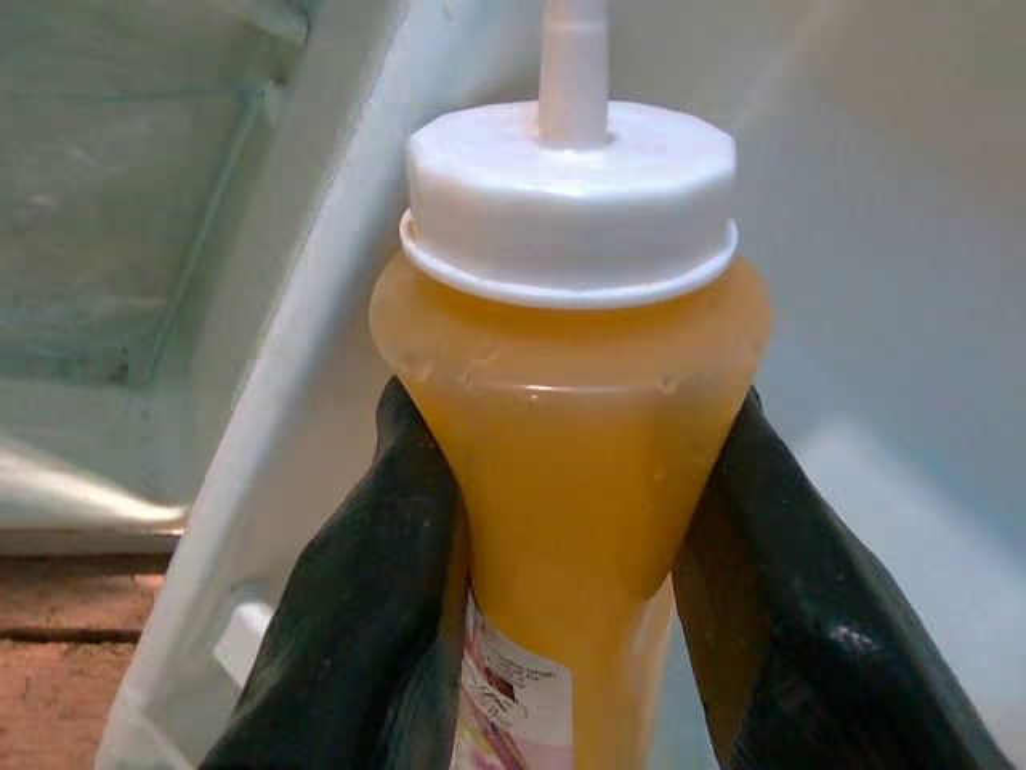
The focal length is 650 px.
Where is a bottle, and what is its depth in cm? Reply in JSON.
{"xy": [571, 320], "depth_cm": 6.1}
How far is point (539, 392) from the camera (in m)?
0.058
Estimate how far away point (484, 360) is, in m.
0.061
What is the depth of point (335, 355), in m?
0.084
